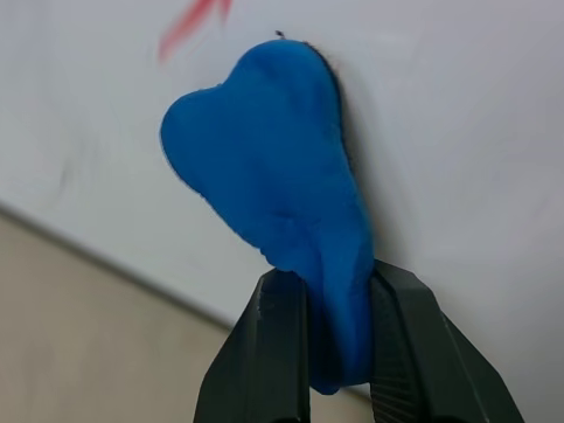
3D dist the point at column 366, row 187 to the point at column 432, row 117: 21 mm
the point at column 326, row 290 distance to camera: 85 mm
the point at column 366, row 187 distance to camera: 104 mm
the point at column 480, row 367 depth value: 67 mm
